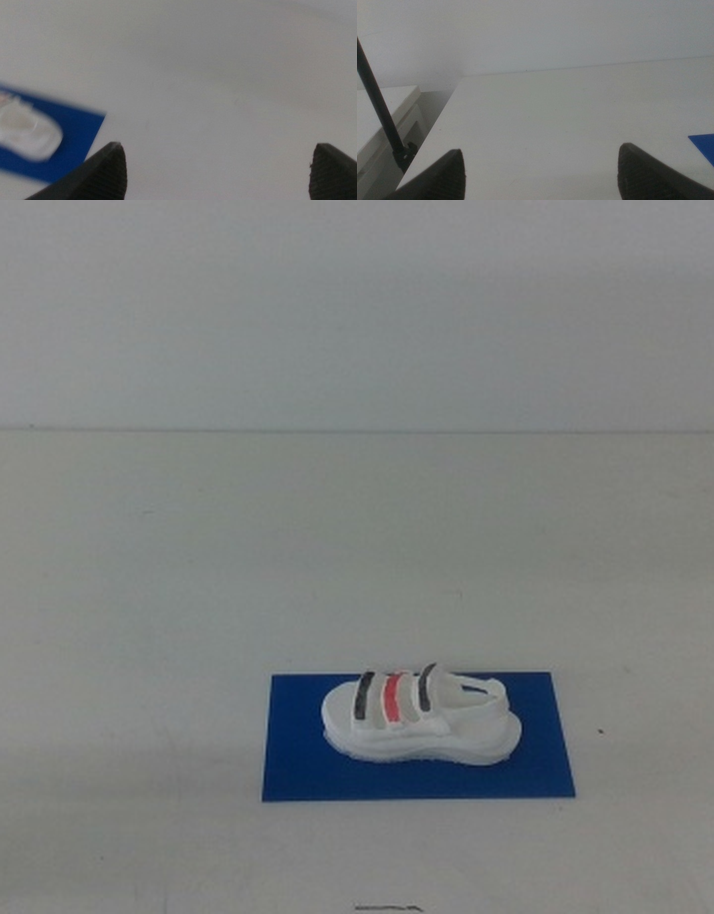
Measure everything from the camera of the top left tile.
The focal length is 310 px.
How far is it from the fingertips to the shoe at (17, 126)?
roughly 34.1 cm
